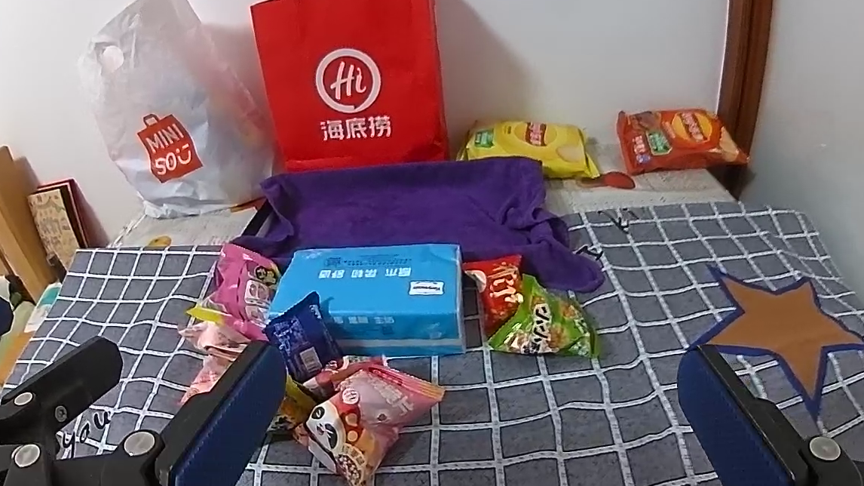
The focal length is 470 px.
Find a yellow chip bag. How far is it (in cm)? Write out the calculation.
Position in the image: (558, 146)
Edges: (466, 143), (588, 154)
Apparent size = √((588 − 466)² + (154 − 143)²) = 122 px
Real size ≈ 16.7 cm
Distance from the camera = focal length × real size ÷ apparent size = 470 × 16.7 ÷ 122 = 64.3 cm
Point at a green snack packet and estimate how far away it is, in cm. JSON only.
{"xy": [546, 324], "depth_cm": 34.4}
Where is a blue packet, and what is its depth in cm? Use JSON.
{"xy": [298, 330], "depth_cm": 31.6}
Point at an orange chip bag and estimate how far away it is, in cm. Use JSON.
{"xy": [688, 136], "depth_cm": 64.2}
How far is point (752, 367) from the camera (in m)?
0.314
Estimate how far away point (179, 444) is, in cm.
6.2
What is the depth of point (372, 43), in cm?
52.3
